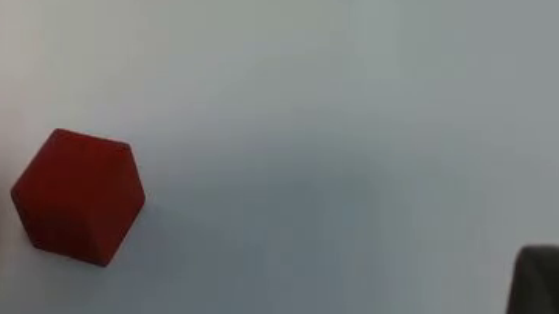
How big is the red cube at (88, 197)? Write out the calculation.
True size ≈ 7.0 cm
Opposite edges: (18, 178), (138, 211)
Size in pixels = √((138 − 18)² + (211 − 178)²) = 124 px
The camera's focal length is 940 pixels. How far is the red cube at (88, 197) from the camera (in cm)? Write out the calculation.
Depth = focal length × true size / size in pixels = 940 × 7.0 / 124 = 53.1 cm
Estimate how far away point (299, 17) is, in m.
0.652
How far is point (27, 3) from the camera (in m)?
0.710
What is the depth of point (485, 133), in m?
0.545
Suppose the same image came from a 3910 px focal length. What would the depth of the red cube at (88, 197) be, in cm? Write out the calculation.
Depth = focal length × true size / size in pixels = 3910 × 7.0 / 124 = 220.7 cm
